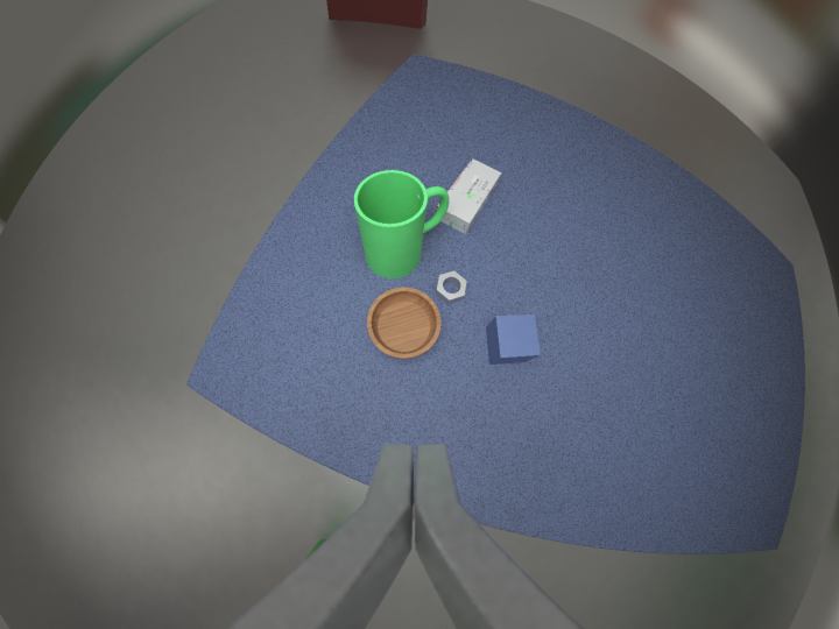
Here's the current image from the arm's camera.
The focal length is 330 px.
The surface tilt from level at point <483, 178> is 0 degrees.
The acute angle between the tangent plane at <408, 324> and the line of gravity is 90 degrees.
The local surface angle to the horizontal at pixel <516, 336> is 0 degrees.
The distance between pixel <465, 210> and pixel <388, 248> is 13.0 centimetres.
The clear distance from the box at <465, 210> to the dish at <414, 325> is 10.7 centimetres.
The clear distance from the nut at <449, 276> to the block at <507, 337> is 4.2 centimetres.
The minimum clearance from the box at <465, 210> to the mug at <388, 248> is 1.8 centimetres.
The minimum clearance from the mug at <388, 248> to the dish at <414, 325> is 2.2 centimetres.
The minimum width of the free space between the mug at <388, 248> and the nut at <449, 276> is 3.1 centimetres.
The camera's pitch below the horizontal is 72 degrees.
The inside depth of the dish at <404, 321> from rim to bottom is 1.7 centimetres.
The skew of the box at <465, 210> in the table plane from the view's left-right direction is 60 degrees.
